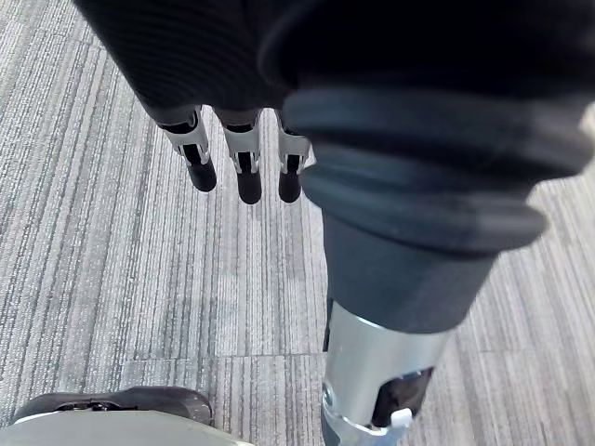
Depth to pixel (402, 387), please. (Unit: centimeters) approx. 7.3 cm
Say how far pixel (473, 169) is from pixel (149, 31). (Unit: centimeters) approx. 7.2 cm
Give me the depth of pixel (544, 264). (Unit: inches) approx. 23.2 in
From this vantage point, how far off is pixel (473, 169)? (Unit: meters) approx. 0.048 m
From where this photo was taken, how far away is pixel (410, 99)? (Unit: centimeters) approx. 5.0 cm
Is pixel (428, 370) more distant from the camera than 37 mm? yes
